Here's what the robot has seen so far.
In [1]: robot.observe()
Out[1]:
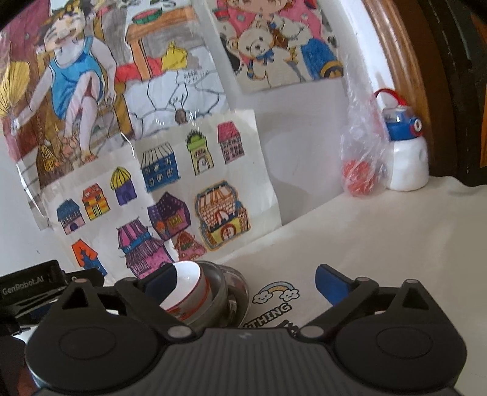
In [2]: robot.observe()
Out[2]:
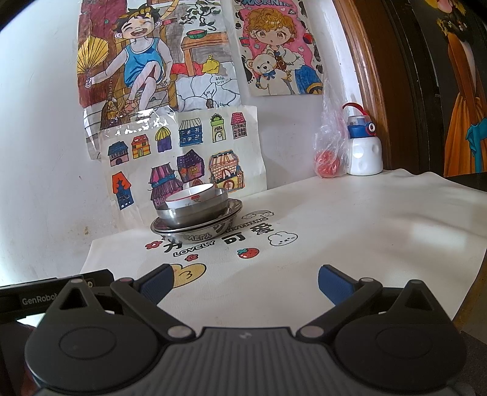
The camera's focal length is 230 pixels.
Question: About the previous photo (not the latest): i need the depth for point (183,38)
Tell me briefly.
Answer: The depth is 26.6 centimetres.

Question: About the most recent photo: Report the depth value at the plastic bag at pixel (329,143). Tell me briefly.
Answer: Approximately 51.2 centimetres.

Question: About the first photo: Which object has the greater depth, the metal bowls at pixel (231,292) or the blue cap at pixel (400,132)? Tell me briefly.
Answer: The blue cap is farther.

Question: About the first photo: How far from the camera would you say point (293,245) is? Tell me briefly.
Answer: Estimated at 34.4 centimetres.

